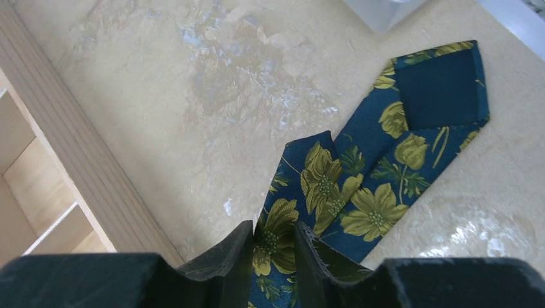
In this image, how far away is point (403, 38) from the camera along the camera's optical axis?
0.183m

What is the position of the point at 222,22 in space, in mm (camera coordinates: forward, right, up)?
(217, -43, 106)

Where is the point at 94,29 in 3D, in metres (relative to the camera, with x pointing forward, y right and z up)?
(0.250, -0.166, 0.116)

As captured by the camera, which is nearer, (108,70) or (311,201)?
(311,201)

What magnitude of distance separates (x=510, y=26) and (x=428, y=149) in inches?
3.48

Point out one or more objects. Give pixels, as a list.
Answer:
- tie (385, 160)

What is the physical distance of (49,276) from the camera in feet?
0.103

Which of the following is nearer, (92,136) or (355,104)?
(355,104)

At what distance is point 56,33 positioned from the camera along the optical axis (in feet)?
0.860

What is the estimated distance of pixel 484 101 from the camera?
169 millimetres

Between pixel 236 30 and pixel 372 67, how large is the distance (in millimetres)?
106

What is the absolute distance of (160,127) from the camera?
0.231 metres

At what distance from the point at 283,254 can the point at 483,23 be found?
7.30 inches

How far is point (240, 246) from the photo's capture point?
10.1cm

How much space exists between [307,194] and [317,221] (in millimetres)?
29

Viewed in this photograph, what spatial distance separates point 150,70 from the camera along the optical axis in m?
0.234

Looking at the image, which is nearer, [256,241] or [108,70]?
[256,241]

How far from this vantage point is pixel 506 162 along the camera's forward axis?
0.168m
